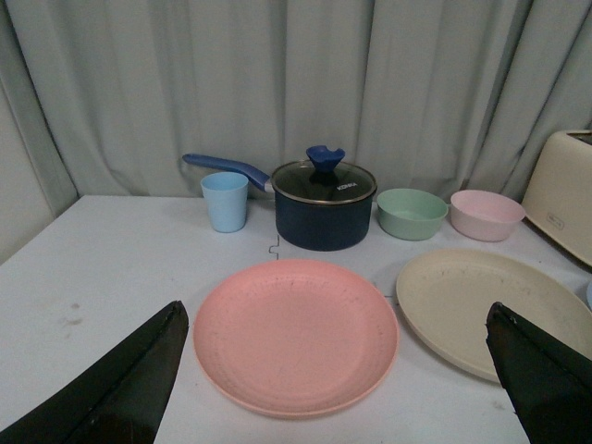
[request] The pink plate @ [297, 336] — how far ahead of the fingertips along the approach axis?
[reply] 229 mm
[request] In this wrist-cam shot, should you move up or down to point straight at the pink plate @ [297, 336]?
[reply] Down
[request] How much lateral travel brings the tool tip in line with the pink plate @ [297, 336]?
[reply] 6 mm left
